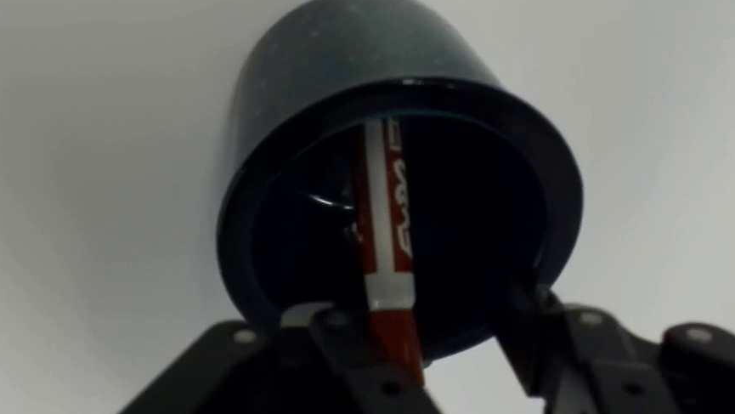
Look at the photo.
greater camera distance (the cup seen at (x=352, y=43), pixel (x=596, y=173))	Pixel (x=596, y=173).
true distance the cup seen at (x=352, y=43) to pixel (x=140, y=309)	181 millimetres.
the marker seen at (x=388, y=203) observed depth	192 millimetres.
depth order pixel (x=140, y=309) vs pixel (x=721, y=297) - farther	Pixel (x=721, y=297).
